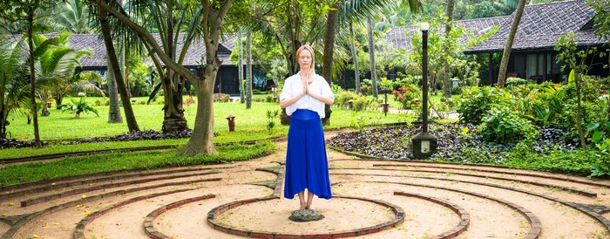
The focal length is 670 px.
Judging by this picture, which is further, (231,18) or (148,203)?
(231,18)

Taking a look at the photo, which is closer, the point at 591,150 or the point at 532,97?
the point at 591,150

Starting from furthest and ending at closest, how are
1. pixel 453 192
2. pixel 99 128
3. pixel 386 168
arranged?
pixel 99 128 > pixel 386 168 > pixel 453 192

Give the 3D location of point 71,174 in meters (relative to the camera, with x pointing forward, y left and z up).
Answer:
(10.29, 3.61, -0.85)

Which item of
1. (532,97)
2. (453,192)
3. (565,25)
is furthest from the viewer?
(565,25)

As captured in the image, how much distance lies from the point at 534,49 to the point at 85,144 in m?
19.0

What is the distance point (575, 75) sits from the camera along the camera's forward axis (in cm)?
1129

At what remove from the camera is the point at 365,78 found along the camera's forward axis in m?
43.2

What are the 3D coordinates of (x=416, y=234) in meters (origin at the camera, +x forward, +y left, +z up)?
(6.73, -1.12, -1.16)

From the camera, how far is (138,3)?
15.5 metres

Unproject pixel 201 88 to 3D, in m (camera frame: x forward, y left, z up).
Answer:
(12.47, 1.93, 0.58)

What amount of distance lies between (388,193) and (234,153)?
15.4 ft

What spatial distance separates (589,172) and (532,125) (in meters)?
3.20

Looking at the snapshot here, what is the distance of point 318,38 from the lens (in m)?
21.3

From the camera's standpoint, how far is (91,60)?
4109 cm

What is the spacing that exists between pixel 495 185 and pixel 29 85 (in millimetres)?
12249

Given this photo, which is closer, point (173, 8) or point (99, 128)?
point (173, 8)

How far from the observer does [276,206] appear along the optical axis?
811cm

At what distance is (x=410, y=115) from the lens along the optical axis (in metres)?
21.9

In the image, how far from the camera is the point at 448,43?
1725cm

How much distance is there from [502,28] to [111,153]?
74.0ft

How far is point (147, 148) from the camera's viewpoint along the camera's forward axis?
1447 cm

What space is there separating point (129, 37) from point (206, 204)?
30.3 feet
